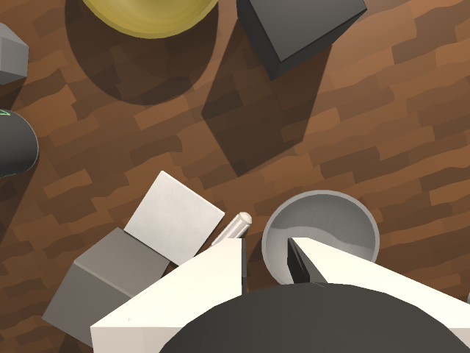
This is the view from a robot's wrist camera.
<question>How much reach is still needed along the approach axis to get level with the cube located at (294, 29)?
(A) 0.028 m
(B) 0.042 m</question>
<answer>B</answer>
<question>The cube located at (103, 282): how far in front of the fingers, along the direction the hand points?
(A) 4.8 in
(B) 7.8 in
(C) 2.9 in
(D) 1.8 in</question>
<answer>D</answer>
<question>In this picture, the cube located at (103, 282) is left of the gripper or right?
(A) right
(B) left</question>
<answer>B</answer>
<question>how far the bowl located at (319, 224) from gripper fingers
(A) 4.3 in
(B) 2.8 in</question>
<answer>A</answer>
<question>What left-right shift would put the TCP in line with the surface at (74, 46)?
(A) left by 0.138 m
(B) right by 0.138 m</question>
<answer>A</answer>
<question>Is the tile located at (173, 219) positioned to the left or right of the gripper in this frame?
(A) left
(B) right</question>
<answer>A</answer>
